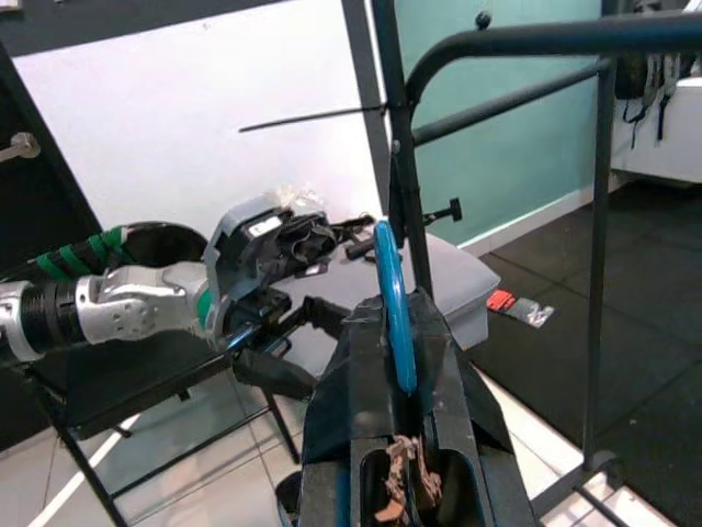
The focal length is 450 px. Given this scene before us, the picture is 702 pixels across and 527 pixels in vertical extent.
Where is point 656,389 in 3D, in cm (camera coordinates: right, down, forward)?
(67.1, 28.5, 96.0)

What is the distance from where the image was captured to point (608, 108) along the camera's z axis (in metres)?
0.544

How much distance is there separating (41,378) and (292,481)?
570 millimetres

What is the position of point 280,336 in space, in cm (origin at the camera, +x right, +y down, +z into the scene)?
(-5.3, 5.7, 32.8)

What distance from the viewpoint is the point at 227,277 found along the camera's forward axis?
321 millimetres

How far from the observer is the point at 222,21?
41.11 inches

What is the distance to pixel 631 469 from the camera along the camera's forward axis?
84.5 cm

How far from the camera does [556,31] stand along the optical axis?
0.781ft

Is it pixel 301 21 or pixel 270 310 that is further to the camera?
pixel 301 21

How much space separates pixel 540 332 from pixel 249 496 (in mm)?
840

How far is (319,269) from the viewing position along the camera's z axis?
1.122 meters

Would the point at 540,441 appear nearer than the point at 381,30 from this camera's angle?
No

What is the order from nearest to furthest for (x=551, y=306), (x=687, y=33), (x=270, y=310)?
(x=687, y=33)
(x=270, y=310)
(x=551, y=306)

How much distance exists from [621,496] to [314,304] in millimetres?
848

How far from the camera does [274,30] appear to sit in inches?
42.95

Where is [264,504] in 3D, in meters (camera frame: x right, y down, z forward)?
(-0.196, 0.552, 0.985)

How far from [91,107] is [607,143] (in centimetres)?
105.4

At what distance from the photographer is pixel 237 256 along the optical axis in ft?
1.007

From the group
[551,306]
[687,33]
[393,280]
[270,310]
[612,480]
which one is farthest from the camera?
[551,306]

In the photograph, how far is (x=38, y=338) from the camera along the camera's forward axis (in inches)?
13.11

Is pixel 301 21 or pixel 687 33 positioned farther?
pixel 301 21

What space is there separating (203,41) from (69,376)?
824mm

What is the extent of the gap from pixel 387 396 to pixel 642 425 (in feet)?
3.530
